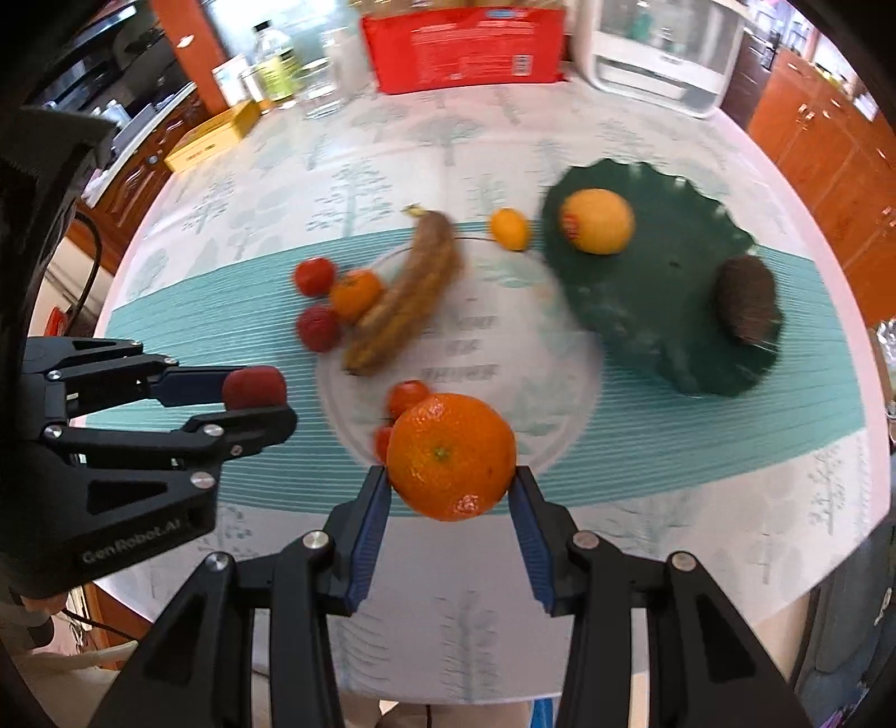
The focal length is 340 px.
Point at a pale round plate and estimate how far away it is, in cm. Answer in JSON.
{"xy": [560, 359], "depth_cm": 22.7}
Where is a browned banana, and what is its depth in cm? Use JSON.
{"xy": [406, 297], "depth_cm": 21.5}
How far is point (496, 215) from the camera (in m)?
0.240
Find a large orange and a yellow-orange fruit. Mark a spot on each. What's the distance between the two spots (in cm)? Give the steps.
Large orange: at (451, 457), depth: about 10.4 cm
Yellow-orange fruit: at (598, 220), depth: about 20.4 cm
Difference across the image: about 17.3 cm
Depth difference = 20.4 - 10.4 = 10.0 cm
Straight-line distance = sqrt(difference across the image^2 + depth difference^2) = sqrt(17.3^2 + 10.0^2) = 20.0 cm
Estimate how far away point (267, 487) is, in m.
0.216
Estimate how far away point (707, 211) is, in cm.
23.9
